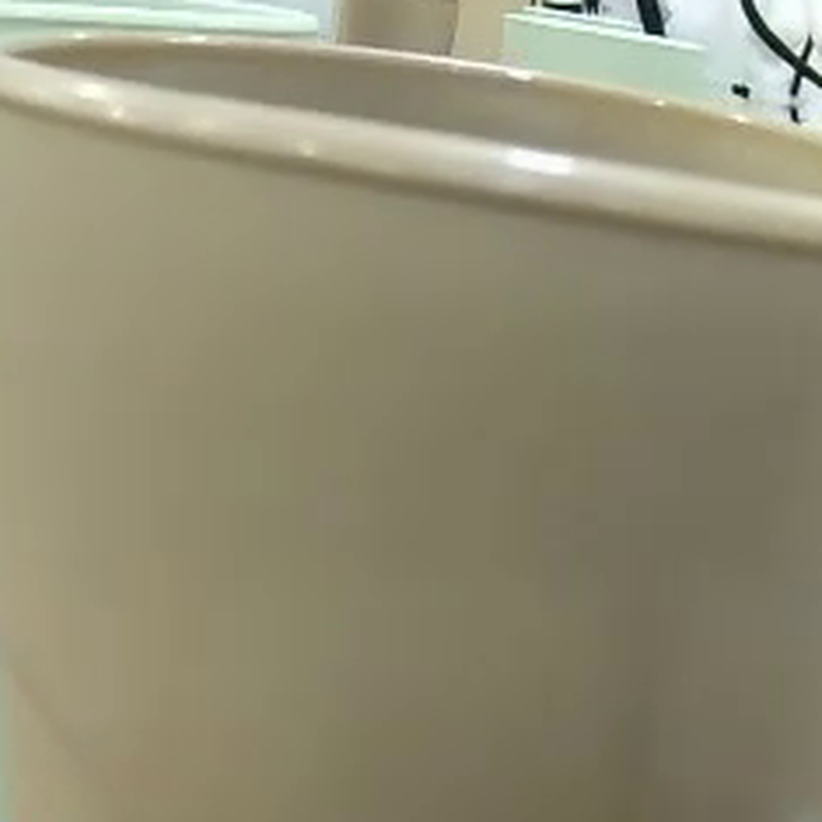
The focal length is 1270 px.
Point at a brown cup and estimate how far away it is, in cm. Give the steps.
Position in the image: (421, 12)
Edges: (342, 13), (457, 27)
Apparent span = sqrt((457 - 342)^2 + (27 - 13)^2) = 116 px
Physical span: about 8.4 cm
Distance from the camera = focal length * physical span / apparent span = 1270 * 8.4 / 116 = 92.0 cm
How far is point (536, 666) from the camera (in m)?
0.063
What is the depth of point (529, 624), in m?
0.062
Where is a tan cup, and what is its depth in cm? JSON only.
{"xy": [484, 449], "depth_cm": 5.8}
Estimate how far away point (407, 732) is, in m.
0.066
